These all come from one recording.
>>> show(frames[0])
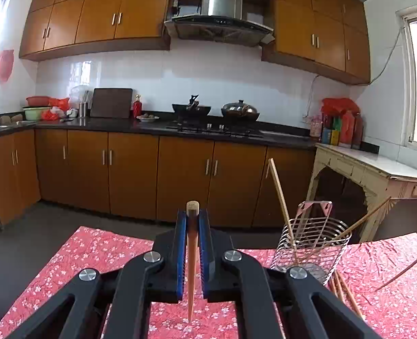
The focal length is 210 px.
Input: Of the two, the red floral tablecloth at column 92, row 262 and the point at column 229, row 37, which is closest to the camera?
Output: The red floral tablecloth at column 92, row 262 is nearer the lens.
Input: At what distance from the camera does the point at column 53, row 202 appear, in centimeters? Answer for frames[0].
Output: Somewhere near 147 cm.
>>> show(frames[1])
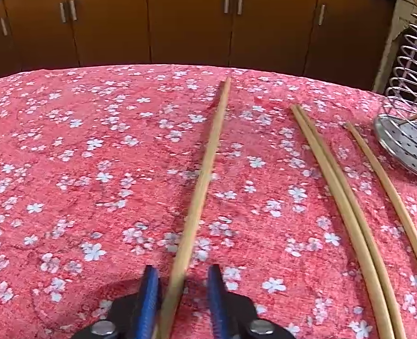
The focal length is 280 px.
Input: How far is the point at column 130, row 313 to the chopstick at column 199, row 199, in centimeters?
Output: That's roughly 9 cm.
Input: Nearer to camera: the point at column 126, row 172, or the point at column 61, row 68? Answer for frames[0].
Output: The point at column 126, row 172.
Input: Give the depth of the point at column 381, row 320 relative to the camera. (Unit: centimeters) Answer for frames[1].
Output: Somewhere near 10 cm.
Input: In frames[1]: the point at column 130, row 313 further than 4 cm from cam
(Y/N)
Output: Y
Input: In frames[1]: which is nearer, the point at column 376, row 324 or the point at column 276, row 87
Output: I'd say the point at column 376, row 324.
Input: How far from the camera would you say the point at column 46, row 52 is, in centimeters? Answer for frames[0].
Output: 132 cm.
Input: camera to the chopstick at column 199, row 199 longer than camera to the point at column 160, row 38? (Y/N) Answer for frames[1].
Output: N
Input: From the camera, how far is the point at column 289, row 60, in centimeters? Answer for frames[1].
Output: 123 cm from the camera.
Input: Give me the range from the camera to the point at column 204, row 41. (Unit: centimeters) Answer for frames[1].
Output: Its depth is about 119 cm.
